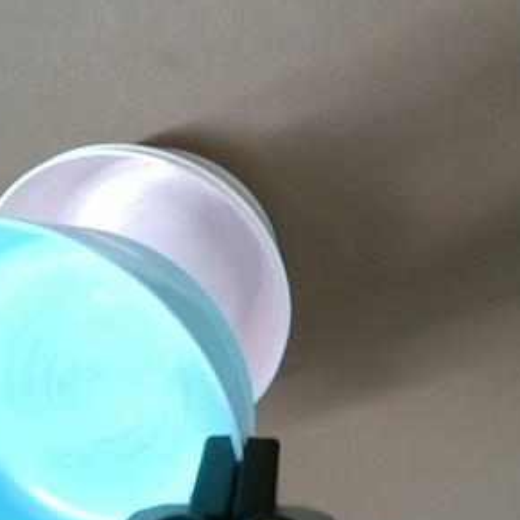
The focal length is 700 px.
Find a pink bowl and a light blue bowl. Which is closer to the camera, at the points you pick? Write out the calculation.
Pink bowl: at (173, 201), depth: about 27.8 cm
Light blue bowl: at (6, 377), depth: about 19.7 cm
Compare the depths: 19.7 < 27.8
Closer to the camera: light blue bowl
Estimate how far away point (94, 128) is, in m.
0.29
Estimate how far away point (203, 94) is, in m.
0.28
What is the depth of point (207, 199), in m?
0.28
